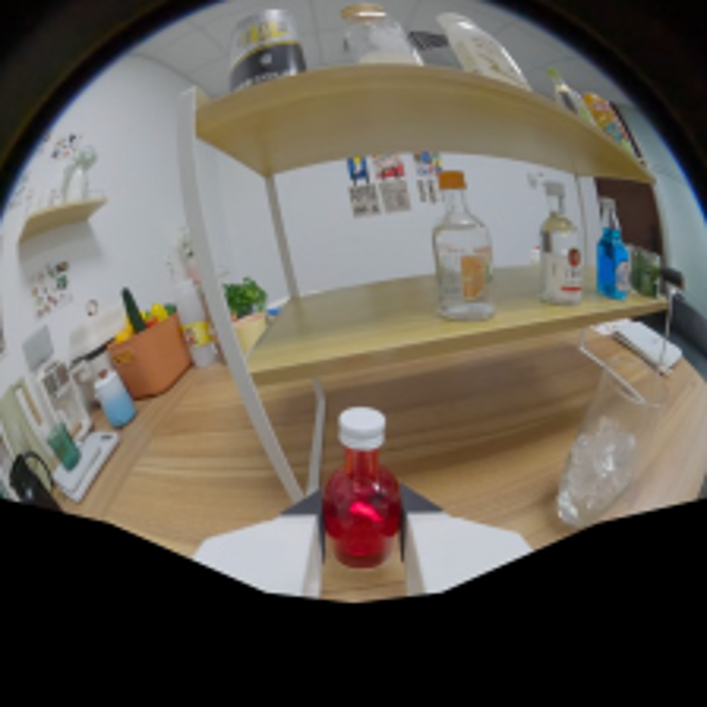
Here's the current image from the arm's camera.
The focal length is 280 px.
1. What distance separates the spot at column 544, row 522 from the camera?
156 mm, roughly.
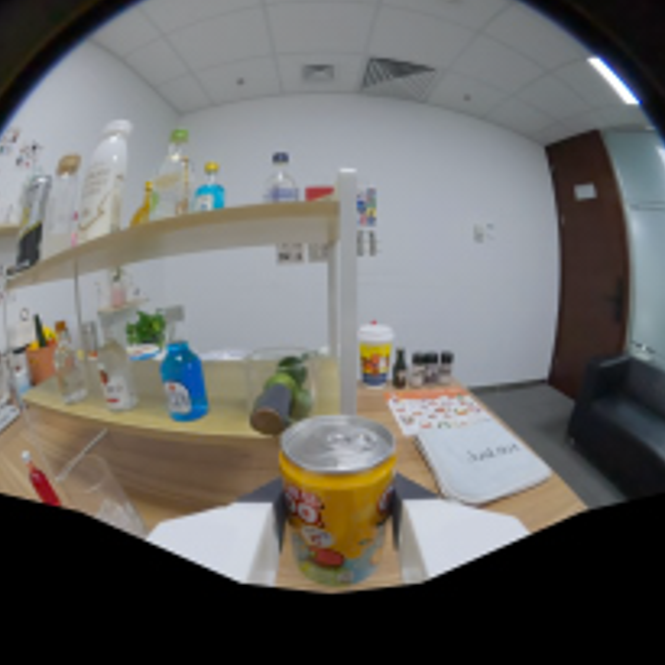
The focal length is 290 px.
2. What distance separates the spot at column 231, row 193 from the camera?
1823 mm, roughly.
